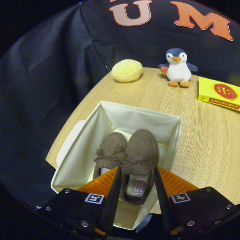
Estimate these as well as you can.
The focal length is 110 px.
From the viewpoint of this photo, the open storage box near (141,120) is 267 millimetres away.
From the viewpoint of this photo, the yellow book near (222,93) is 326 millimetres away.
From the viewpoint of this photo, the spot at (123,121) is 314 millimetres away.
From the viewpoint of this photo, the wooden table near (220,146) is 254 millimetres away.
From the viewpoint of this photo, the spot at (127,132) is 356 millimetres away.
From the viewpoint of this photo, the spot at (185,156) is 286 millimetres away.
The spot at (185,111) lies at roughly 390 millimetres from the camera.
